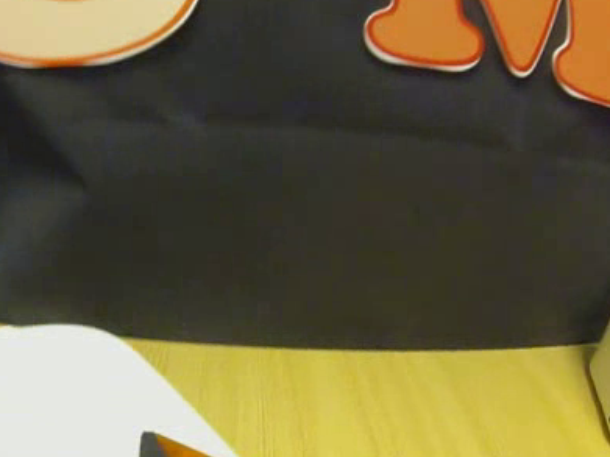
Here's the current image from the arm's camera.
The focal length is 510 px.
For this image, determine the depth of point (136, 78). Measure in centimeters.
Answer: Roughly 36.5 centimeters from the viewpoint.
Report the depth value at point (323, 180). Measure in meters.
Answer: 0.416 meters or so.
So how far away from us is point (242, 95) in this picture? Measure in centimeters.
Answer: That's 38.0 centimeters.
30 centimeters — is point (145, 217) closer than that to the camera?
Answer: no
